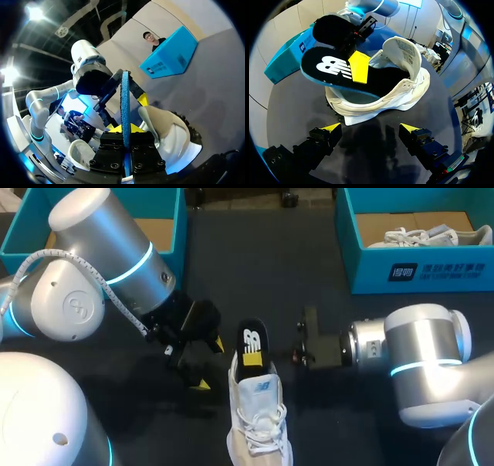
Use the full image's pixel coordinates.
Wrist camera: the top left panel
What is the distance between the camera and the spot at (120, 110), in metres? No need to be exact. 0.77 m
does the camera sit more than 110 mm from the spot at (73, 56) yes
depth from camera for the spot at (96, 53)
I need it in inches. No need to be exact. 8 in
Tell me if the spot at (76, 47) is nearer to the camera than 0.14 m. no
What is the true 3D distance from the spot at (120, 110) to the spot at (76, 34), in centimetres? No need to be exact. 462 cm
